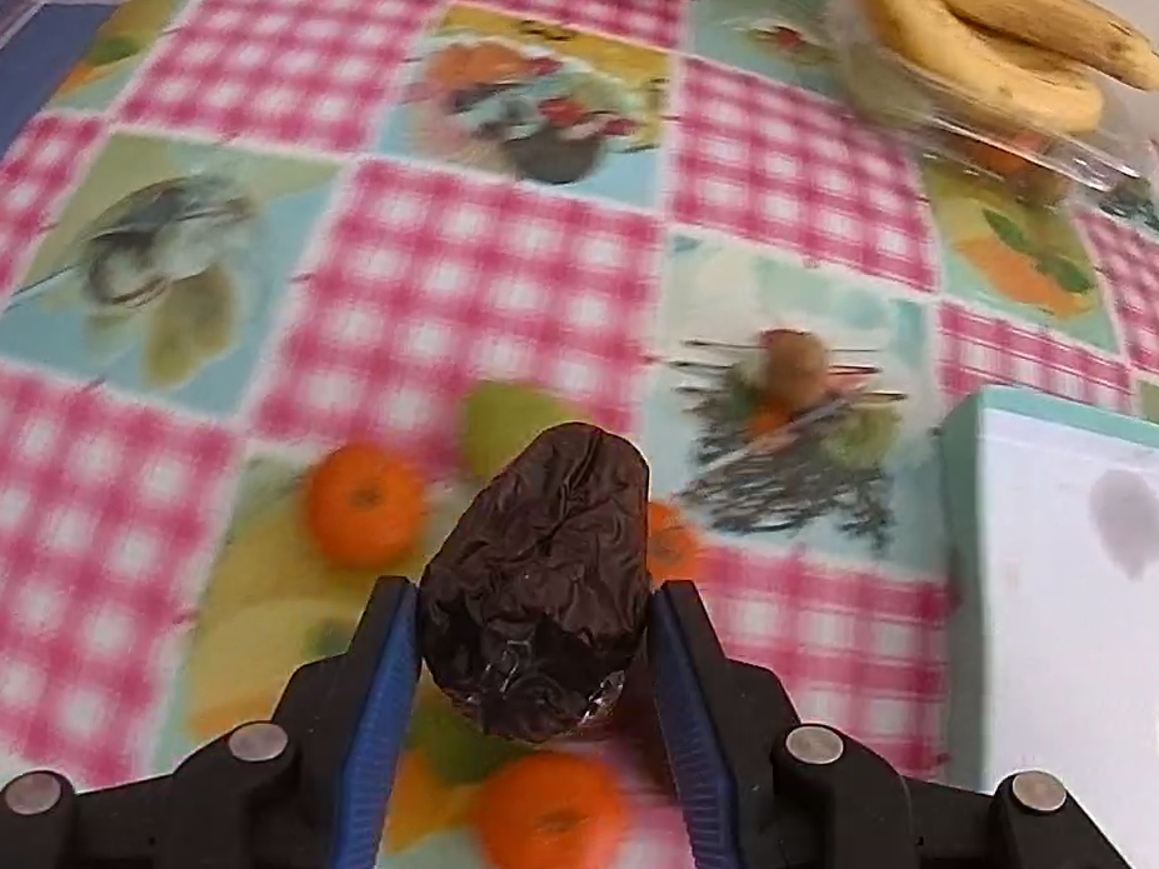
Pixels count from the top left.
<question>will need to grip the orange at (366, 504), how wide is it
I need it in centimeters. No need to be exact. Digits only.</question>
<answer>4</answer>
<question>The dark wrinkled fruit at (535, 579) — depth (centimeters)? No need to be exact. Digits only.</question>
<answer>11</answer>
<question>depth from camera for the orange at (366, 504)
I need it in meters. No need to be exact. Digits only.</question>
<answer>0.20</answer>
